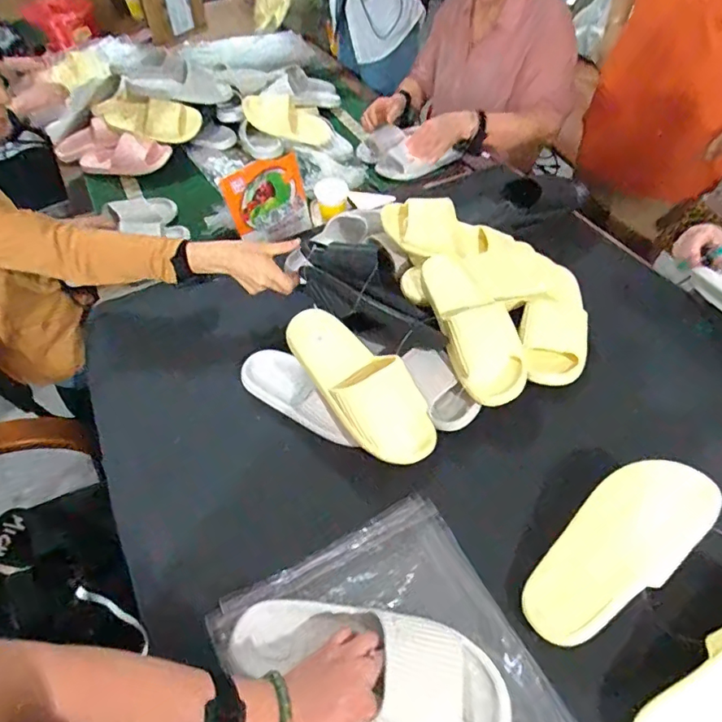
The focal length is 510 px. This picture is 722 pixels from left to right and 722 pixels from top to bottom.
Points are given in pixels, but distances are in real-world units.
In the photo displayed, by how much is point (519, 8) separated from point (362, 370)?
40.92 inches

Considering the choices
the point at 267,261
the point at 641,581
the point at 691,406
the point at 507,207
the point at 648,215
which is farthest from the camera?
the point at 648,215

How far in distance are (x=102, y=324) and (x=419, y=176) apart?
853 mm

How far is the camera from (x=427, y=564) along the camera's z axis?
606 mm

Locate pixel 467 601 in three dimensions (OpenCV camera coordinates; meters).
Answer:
(0.122, 0.274, 0.582)

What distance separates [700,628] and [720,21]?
3.647 ft

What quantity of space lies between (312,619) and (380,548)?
11.7 centimetres

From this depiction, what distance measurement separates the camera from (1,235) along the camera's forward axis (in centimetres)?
87.7

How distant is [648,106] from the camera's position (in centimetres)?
113.7

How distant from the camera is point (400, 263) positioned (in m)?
0.911

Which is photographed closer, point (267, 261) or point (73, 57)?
point (267, 261)

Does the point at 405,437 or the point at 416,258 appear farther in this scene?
the point at 416,258

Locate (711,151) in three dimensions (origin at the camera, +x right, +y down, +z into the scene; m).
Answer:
(0.754, -0.451, 1.101)

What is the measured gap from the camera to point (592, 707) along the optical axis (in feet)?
1.729

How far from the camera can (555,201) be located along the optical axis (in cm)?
100.5

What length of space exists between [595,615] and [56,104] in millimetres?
1896

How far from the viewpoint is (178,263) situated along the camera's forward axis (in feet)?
2.839

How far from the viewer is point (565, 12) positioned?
117.7cm

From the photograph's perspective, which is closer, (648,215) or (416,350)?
(416,350)

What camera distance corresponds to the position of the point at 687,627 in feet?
1.780

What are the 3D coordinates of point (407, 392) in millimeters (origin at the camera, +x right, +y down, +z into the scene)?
(63, 42, 694)

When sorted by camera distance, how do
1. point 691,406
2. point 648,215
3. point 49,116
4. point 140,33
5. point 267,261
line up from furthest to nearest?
1. point 140,33
2. point 49,116
3. point 648,215
4. point 267,261
5. point 691,406

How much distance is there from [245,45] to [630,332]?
59.56 inches
